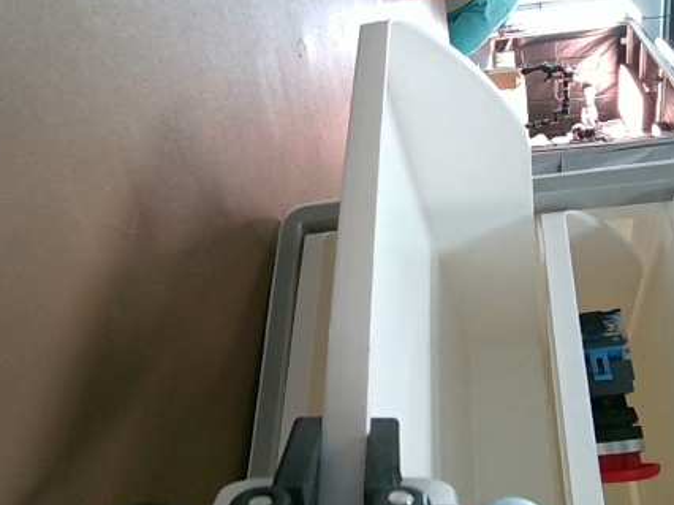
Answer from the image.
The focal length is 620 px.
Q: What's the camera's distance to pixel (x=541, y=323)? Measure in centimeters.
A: I'd estimate 34.1 cm.
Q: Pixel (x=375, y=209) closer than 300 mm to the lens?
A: Yes
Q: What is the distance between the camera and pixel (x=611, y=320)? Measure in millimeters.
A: 298 mm, roughly.
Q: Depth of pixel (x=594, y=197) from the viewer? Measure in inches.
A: Pixel (x=594, y=197) sits about 12.2 in away.
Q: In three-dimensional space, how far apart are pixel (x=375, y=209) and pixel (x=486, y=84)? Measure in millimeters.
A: They're about 108 mm apart.
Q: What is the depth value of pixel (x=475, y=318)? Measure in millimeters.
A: Its depth is about 360 mm.
